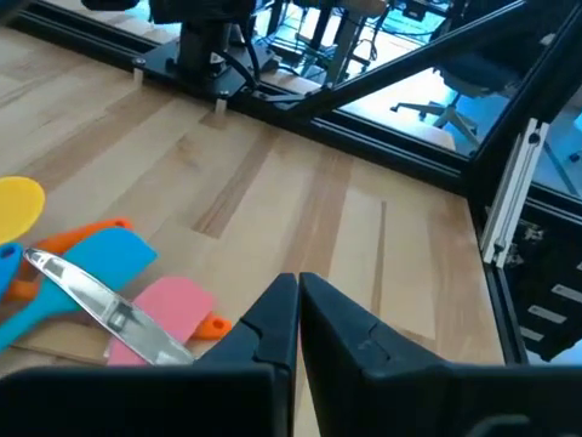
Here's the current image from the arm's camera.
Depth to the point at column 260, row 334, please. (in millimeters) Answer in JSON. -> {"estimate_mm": 68}
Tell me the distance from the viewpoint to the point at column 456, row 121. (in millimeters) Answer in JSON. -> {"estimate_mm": 2913}
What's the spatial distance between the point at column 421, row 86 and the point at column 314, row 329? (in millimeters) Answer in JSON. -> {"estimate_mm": 3413}
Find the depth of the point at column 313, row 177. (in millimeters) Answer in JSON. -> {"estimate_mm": 412}
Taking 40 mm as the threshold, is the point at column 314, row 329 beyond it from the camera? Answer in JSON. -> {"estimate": true}
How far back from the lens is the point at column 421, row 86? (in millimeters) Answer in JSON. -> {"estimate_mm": 3165}
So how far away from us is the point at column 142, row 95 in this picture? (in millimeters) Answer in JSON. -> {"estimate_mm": 441}
